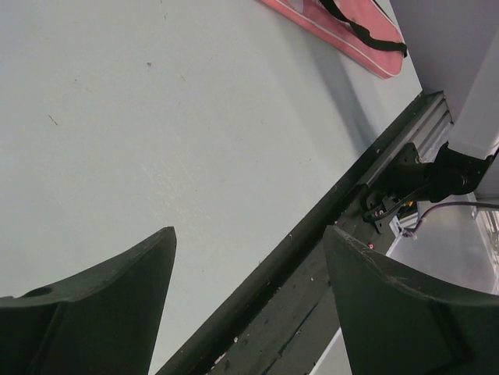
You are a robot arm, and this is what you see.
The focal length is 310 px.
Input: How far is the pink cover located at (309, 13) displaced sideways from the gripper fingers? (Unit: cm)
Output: 8.4 centimeters right.
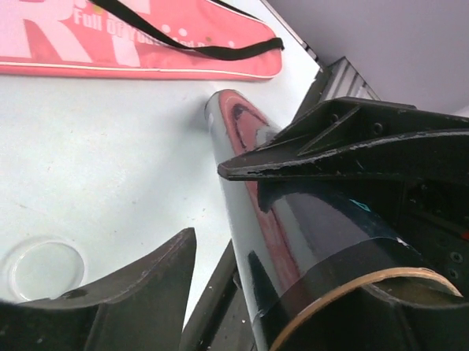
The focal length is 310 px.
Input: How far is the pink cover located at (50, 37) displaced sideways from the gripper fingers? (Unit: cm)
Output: 22.3 centimeters left.
